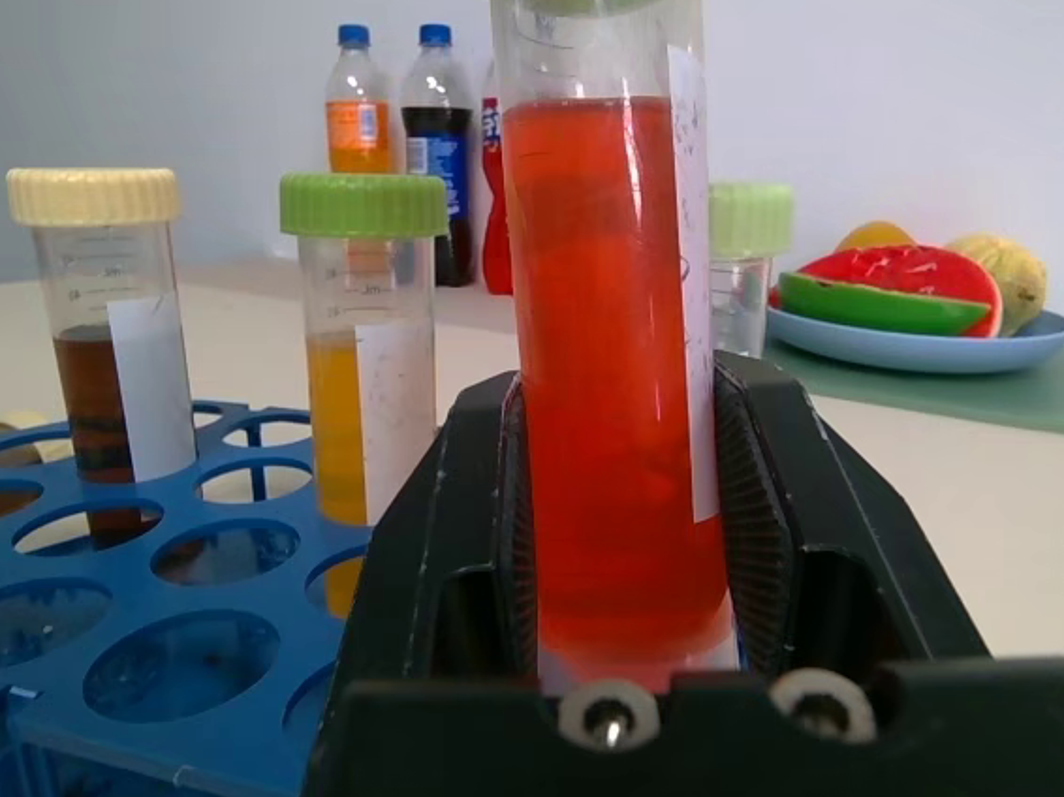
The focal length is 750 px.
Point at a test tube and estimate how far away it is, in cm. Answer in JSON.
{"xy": [365, 228], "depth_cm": 15.6}
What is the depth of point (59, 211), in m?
0.170
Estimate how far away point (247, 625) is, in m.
0.137
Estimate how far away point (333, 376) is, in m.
0.166
